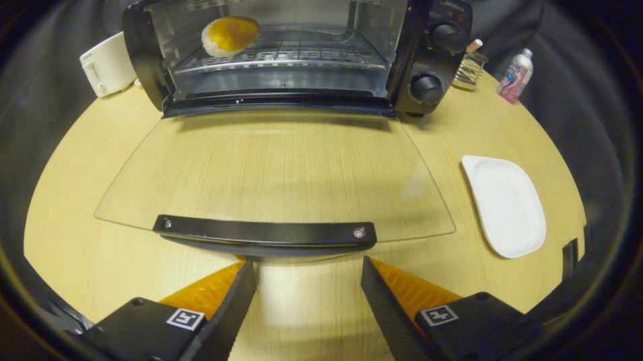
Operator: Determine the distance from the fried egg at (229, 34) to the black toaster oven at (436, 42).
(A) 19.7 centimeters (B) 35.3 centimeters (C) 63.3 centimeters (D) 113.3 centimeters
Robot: A
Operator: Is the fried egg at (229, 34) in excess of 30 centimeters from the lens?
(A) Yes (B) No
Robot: B
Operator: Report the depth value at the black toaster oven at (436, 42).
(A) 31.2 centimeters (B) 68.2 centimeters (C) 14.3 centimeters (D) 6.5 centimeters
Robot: C
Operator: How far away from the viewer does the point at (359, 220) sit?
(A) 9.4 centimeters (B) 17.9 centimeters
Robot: B
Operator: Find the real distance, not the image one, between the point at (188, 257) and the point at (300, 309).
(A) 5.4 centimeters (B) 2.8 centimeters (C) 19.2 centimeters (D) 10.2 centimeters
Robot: D
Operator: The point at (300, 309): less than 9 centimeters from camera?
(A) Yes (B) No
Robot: B
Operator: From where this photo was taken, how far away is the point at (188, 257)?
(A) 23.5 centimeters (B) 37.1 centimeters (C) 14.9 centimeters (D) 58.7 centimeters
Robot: C
